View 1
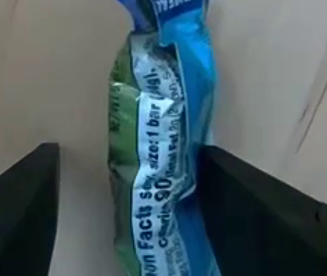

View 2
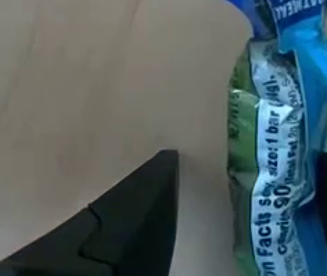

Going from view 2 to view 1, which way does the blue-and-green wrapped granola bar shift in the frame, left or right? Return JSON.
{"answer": "left"}
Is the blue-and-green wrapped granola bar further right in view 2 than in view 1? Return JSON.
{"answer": "yes"}
